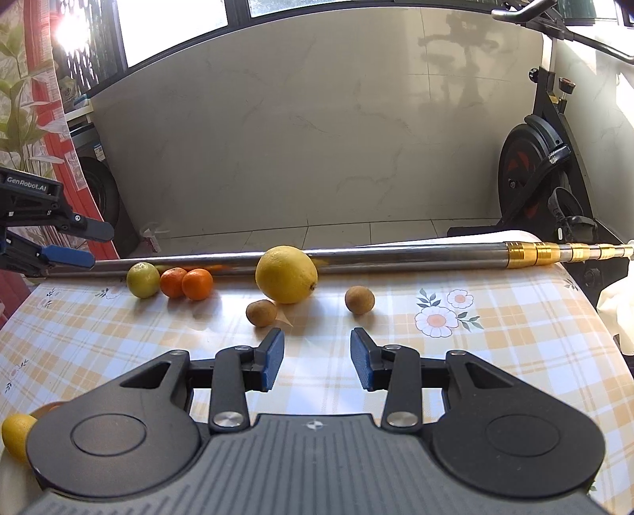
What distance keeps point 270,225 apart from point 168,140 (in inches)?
25.34

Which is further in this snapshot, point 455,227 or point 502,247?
point 455,227

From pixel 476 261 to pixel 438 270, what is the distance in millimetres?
43

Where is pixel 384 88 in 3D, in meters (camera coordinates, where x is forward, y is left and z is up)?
(0.962, -0.262, 0.655)

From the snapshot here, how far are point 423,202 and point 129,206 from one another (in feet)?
4.97

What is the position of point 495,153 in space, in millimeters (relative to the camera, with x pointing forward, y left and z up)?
(1023, -766, 458)

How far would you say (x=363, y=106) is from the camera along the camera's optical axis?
101.6 cm

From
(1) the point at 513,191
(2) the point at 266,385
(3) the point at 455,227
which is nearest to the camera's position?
(2) the point at 266,385

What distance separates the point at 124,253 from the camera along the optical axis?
138.4 cm

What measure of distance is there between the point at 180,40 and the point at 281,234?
110.1cm

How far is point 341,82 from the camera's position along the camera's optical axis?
0.97 meters

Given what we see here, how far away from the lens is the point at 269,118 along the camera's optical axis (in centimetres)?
108.2

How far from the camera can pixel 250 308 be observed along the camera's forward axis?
258mm

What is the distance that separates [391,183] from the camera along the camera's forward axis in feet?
3.89

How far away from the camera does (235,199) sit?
4.324 feet

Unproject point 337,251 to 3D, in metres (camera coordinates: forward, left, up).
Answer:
(0.305, -0.024, 0.011)

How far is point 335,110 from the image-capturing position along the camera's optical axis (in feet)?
3.41

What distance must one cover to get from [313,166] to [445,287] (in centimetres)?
101.9

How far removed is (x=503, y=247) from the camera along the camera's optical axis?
10.42 inches

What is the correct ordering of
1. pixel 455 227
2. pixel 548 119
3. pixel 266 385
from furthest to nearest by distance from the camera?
pixel 455 227
pixel 548 119
pixel 266 385

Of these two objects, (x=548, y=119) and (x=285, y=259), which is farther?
(x=548, y=119)

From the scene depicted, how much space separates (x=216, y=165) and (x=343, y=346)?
1200 mm
